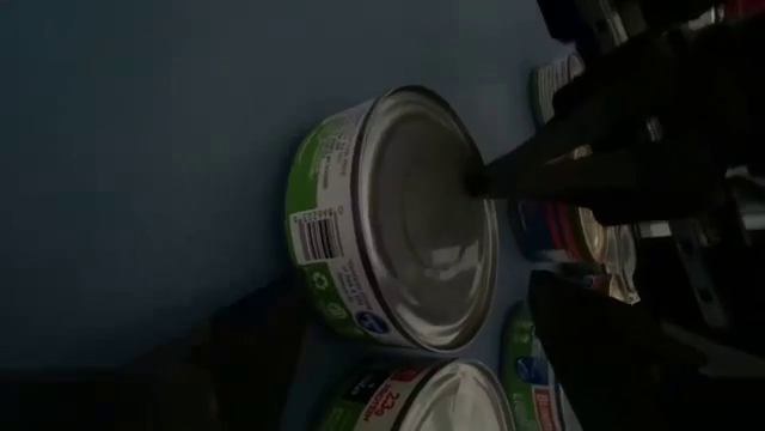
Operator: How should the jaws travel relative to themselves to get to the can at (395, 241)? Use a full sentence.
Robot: To touch the can at (395, 241), the robot must shift its gripper 0.007 metres left, 0.011 metres up and 0.006 metres forward.
